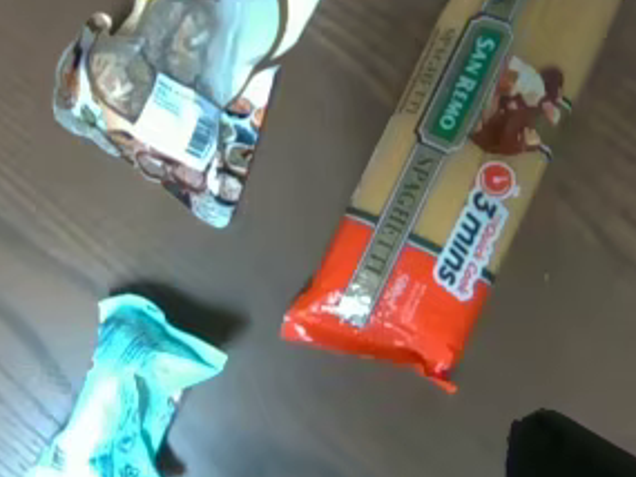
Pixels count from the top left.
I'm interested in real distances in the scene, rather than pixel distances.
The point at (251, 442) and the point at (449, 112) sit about 214mm from each other.
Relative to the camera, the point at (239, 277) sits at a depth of 423mm.
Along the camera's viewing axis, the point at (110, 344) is 371mm out.
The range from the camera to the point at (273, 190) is 428mm.
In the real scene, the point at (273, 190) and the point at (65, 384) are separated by 166mm, point to point.
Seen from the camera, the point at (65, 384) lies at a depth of 410mm.
